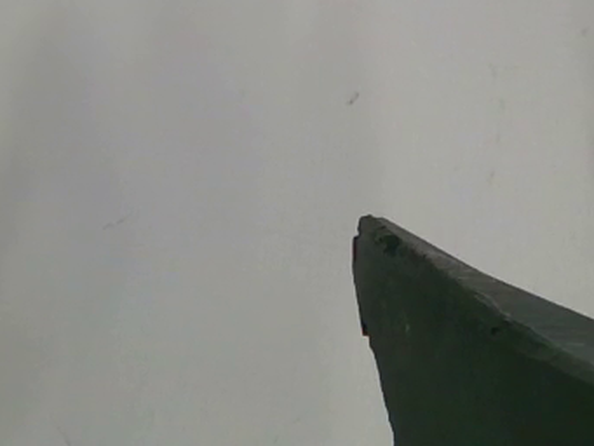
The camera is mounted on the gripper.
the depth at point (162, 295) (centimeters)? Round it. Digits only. 26
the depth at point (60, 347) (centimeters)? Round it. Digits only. 24
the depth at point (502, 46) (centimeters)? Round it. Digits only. 36
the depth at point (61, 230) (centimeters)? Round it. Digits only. 26
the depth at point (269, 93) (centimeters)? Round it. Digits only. 32
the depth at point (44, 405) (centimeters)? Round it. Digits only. 23
